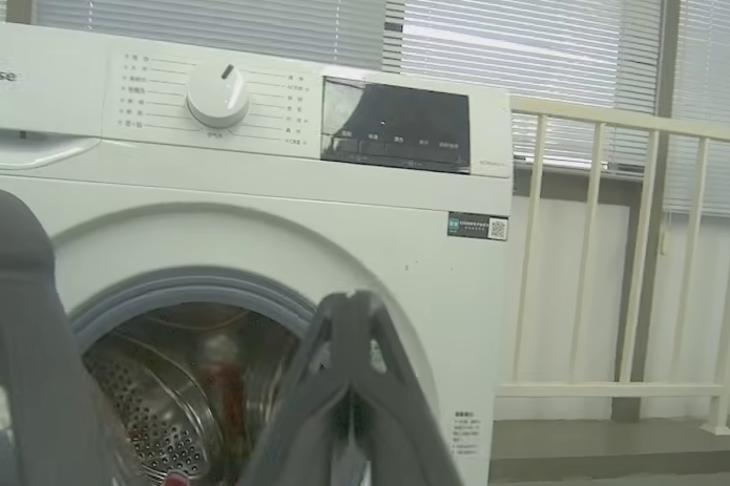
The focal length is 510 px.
What's the grasp width for the dial seen at (215, 90)? Report lengths in centimetres.
5.3 cm
Depth estimate for the machine seen at (238, 183), please. Report lengths in centimetres.
47.0 cm
